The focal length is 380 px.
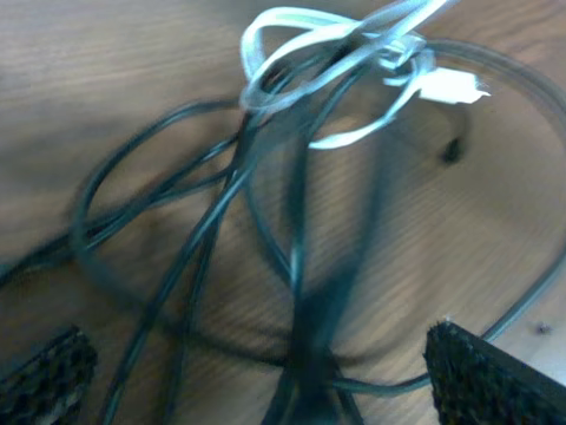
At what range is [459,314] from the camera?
0.696ft

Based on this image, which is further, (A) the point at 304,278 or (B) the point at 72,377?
(A) the point at 304,278

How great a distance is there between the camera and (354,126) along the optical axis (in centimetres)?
25.0

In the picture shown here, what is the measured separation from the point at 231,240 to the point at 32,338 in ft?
0.287

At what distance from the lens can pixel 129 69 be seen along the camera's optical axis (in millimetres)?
204

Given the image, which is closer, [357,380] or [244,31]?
[357,380]

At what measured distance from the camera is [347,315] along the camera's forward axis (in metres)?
0.185

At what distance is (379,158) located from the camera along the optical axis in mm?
247

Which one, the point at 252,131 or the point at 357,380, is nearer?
the point at 357,380

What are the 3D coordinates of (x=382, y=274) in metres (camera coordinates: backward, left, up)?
(-0.204, -0.052, -0.033)

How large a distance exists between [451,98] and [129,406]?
304mm

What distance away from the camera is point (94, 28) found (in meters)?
0.208

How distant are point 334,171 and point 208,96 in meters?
0.085

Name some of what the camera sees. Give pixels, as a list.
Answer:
- black cables (175, 236)

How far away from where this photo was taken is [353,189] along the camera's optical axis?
0.741 feet

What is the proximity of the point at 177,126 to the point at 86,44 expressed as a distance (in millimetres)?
69

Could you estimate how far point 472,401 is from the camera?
0.076 metres

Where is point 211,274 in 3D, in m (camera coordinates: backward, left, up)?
(-0.168, 0.032, -0.027)
